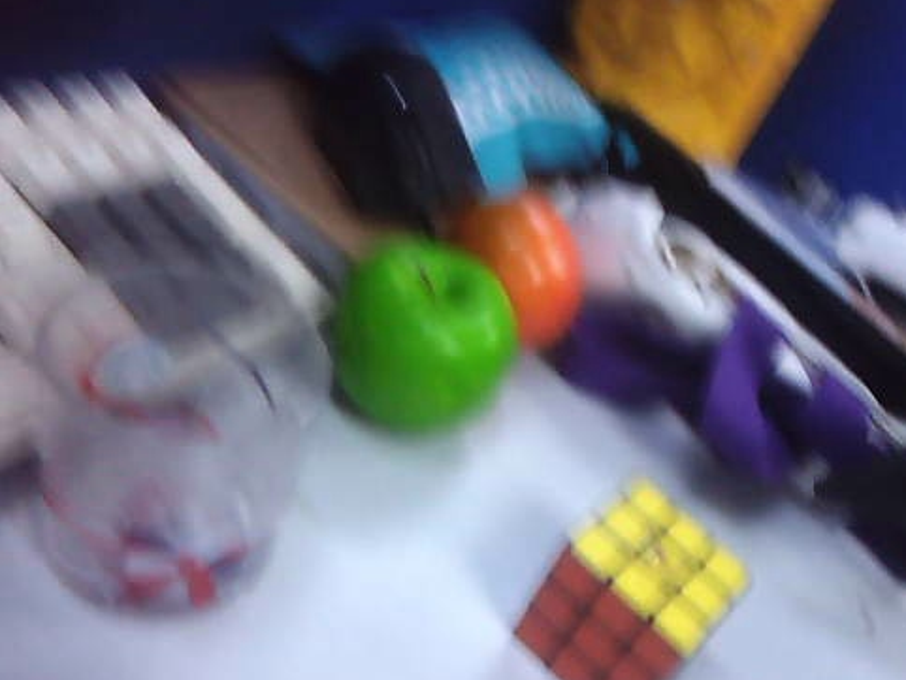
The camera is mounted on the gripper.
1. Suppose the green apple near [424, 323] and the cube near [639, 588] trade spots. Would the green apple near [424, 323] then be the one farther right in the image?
Yes
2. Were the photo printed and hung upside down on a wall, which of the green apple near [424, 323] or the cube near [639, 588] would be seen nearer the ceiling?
The cube
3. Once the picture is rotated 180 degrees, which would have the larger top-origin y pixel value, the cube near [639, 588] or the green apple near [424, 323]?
The green apple
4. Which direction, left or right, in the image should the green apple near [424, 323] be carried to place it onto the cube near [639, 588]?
Right
